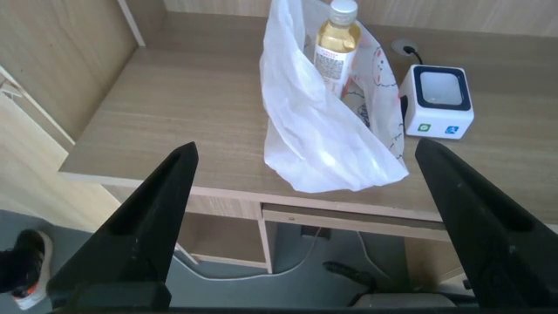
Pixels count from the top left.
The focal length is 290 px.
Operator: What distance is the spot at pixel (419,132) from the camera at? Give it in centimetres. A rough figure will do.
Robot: 48 cm
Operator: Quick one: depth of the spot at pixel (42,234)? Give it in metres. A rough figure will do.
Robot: 1.14 m
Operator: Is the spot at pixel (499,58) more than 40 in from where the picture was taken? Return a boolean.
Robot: False
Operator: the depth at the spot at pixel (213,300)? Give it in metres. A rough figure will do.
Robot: 1.00 m
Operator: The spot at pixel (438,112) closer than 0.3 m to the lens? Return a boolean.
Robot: False
